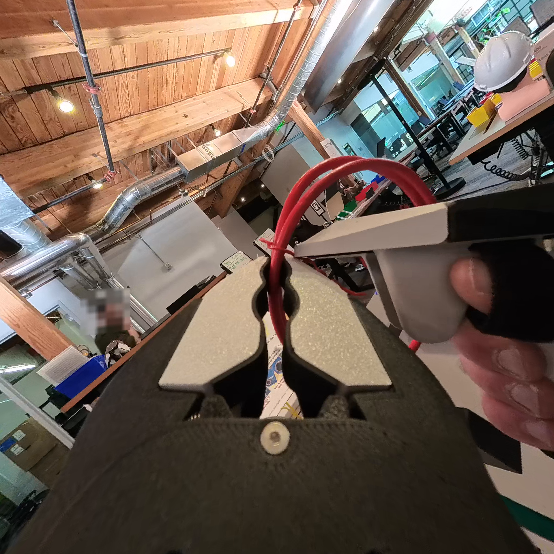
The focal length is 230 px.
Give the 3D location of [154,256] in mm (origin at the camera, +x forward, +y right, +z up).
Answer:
(4387, -2312, 389)

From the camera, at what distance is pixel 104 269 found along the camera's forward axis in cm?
344.6

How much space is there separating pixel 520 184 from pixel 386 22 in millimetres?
5365

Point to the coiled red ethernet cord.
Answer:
(344, 168)

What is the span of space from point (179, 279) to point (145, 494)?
4.789 m

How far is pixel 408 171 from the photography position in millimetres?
117

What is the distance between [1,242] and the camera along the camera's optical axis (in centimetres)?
260.9

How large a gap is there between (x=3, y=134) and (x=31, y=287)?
1.790 metres

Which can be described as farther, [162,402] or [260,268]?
[260,268]

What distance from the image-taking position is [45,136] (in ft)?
7.840

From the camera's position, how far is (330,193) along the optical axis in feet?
8.804

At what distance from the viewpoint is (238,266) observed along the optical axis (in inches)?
65.30

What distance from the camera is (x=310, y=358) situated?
0.070m

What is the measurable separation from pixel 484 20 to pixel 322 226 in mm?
6063

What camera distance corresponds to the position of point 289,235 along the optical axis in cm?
11.4

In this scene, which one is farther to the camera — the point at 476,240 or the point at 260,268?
the point at 260,268

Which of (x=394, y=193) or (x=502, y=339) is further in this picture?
(x=394, y=193)

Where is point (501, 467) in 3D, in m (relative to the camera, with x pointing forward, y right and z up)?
(0.182, 0.175, -0.149)
